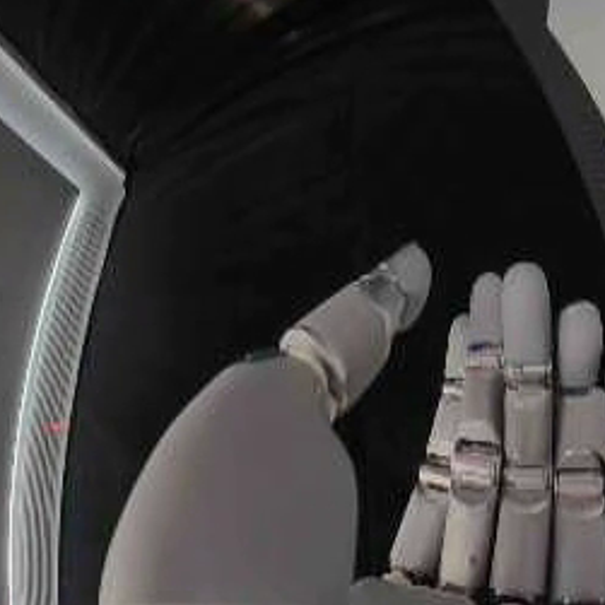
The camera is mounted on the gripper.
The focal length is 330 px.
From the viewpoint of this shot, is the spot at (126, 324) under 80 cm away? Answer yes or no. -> no
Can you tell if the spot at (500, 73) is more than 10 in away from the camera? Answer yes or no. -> yes
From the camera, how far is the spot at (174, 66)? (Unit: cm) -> 145.3 cm
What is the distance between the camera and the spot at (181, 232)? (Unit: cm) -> 125.2 cm
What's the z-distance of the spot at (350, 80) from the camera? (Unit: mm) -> 1083 mm
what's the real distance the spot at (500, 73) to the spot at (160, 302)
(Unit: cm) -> 125.1 cm
